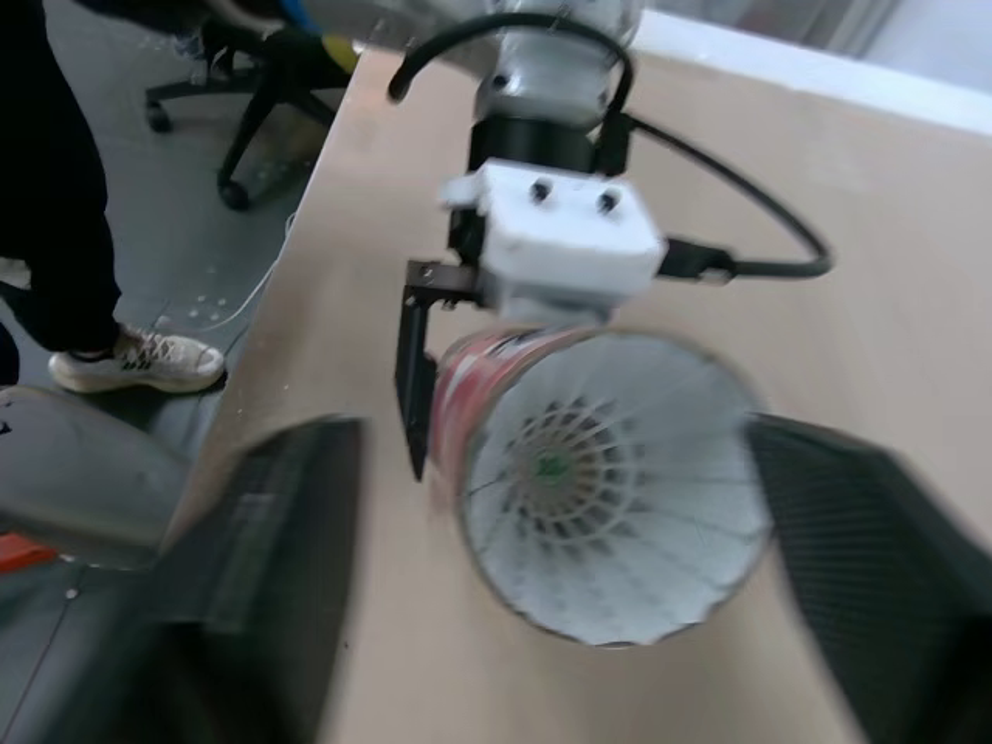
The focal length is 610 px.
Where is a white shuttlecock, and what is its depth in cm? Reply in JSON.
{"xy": [614, 518], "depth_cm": 15.3}
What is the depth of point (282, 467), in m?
0.071
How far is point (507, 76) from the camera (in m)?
0.215
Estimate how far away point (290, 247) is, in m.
0.343
